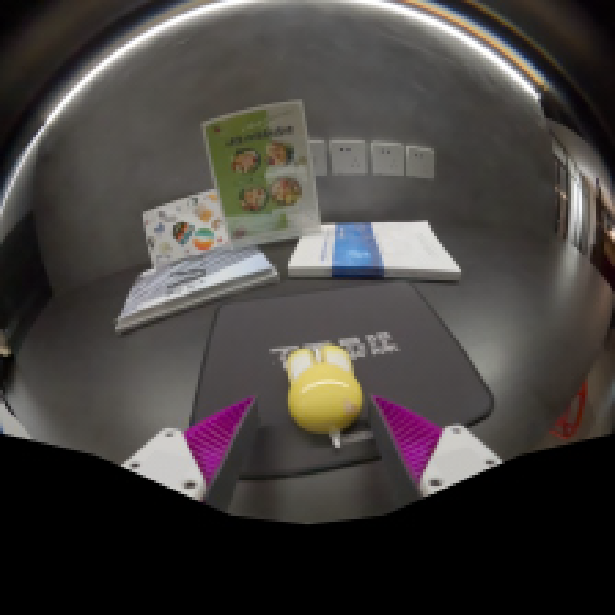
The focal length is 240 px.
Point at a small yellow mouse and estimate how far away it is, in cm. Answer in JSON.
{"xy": [325, 396], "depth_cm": 16.6}
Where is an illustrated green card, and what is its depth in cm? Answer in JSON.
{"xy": [259, 157], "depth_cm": 41.7}
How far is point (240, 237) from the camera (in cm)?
51.5
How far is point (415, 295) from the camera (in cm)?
33.1
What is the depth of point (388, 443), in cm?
10.1
